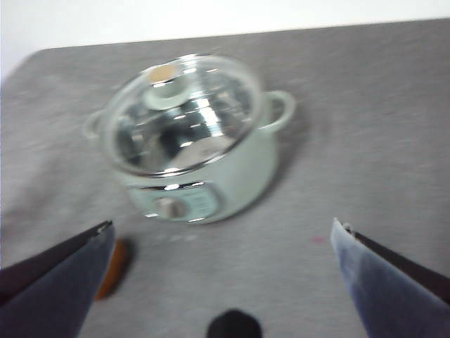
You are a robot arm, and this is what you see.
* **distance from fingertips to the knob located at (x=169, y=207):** 0.266 metres
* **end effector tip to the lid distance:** 0.410 metres
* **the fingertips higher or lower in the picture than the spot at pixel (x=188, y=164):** Lower
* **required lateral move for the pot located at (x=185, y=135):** Left
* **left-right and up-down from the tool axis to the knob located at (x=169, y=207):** 0.074 metres left, 0.113 metres down
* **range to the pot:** 0.542 metres
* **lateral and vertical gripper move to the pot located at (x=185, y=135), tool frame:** 0.077 metres left, 0.072 metres down
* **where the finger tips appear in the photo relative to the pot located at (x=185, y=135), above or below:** Below
